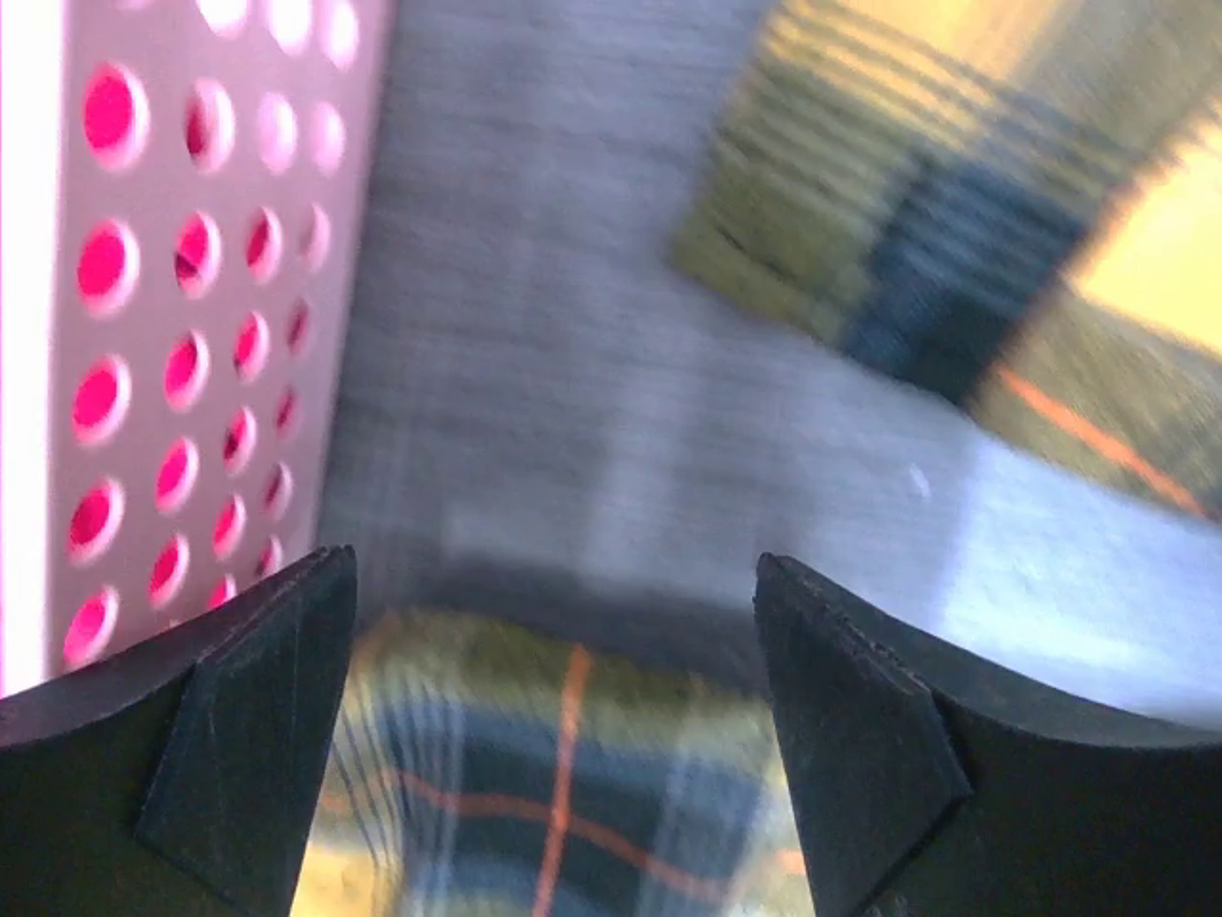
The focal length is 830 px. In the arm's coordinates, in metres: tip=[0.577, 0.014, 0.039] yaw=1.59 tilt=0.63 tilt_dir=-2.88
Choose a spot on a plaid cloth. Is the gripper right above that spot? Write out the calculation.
Plaid cloth: pixel (1035, 195)
Where the gripper would land: (564, 539)
Gap right in the picture: about 0.071 m
Gap up in the picture: about 0.063 m
Picture right, in the arm's axes = (cos(yaw), sin(yaw)) = (cos(1.59), sin(1.59)) = (-0.019, 1.000)
Picture up, in the arm's axes = (-sin(yaw), cos(yaw)) = (-1.000, -0.019)
Move = gap right * picture right + gap up * picture up = 0.071 * (-0.019, 1.000) + 0.063 * (-1.000, -0.019) = (-0.064, 0.070) m
Target = tip + move = (0.577, 0.014) + (-0.064, 0.070) = (0.513, 0.084) m
Distance to move = sqrt((-0.064)^2 + 0.070^2) = 0.095 m
Lined up (within 0.02 m)? 0.095 >= 0.02, so no
